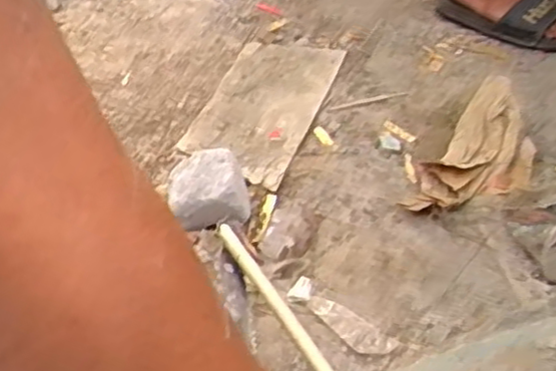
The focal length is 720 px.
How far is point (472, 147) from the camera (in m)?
1.022
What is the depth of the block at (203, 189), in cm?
97.9
